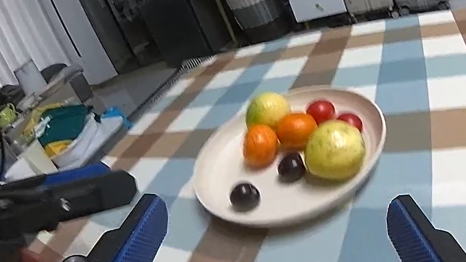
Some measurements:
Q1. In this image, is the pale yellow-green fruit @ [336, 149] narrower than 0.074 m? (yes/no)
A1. yes

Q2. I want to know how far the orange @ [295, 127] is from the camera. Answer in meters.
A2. 0.312

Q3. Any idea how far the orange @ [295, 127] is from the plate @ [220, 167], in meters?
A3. 0.097

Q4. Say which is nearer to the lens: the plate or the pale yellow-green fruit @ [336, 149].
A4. pale yellow-green fruit

